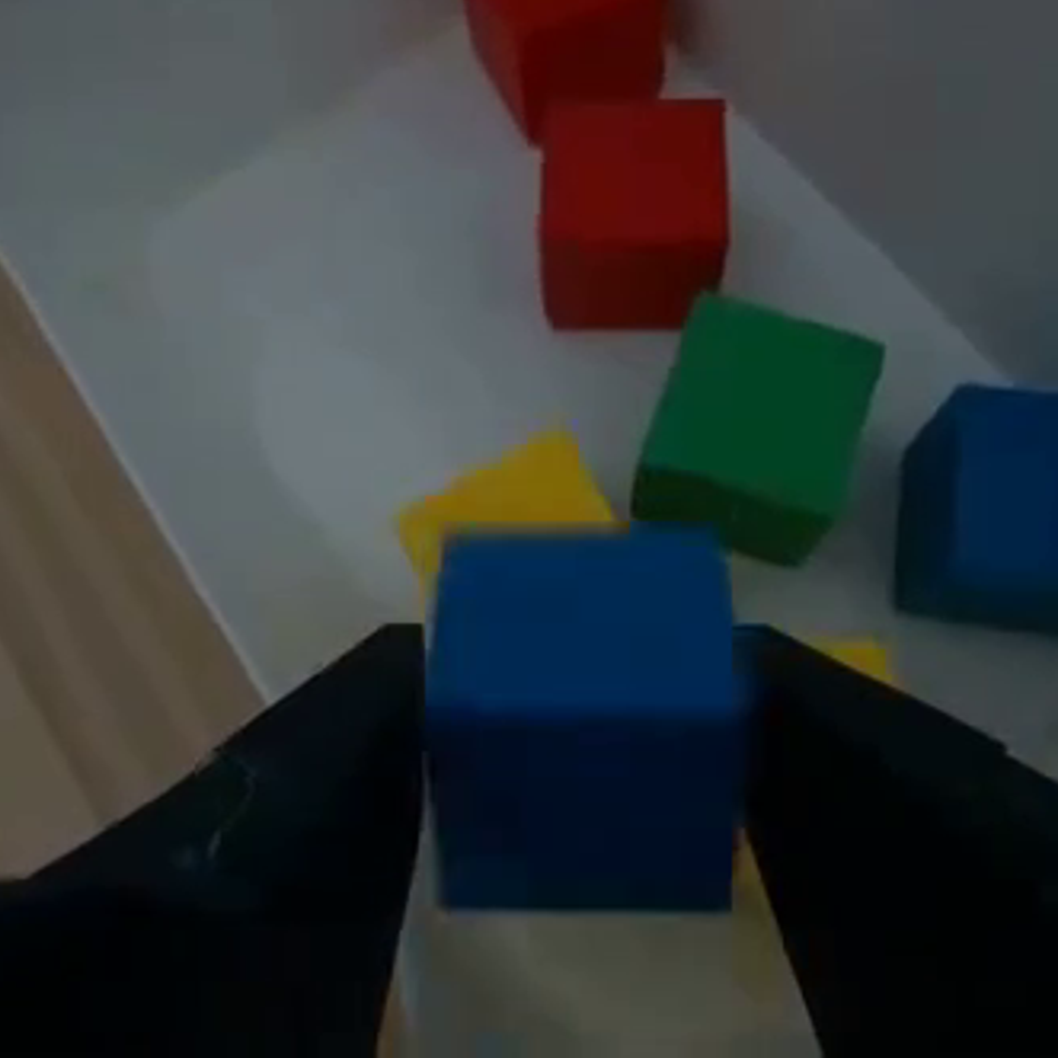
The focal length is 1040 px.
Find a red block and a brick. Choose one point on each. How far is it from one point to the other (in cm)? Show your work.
Red block: at (637, 190), depth ≈ 16.5 cm
Brick: at (755, 429), depth ≈ 15.0 cm
Gap across the image ≈ 4.2 cm
Depth gap = 16.5 - 15.0 = 1.5 cm
Distance = √(gap across the image² + depth gap²) = √(4.2² + 1.5²) = 4.5 cm
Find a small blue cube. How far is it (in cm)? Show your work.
Location: (586, 676)
Opposite edges: (586, 535), (586, 909)
Size in the image = 909 - 535 = 374 px
Actual size ≈ 3.5 cm
Depth = focal length · actual size / size in the image = 1040 · 3.5 / 374 = 9.7 cm
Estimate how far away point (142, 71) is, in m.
0.180
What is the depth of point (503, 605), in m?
0.096
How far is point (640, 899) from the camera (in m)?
0.097
